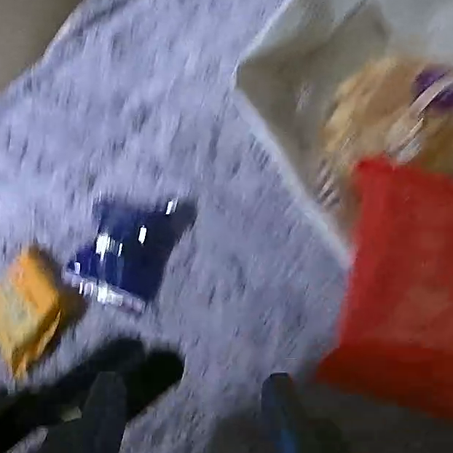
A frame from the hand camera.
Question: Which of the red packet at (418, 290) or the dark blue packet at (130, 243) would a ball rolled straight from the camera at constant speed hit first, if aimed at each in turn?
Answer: the red packet

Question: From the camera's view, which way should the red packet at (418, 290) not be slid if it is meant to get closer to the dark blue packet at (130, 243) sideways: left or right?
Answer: right

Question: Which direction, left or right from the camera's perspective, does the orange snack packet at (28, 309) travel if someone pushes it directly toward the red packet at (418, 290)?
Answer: right

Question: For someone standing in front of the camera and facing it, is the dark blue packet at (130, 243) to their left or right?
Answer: right

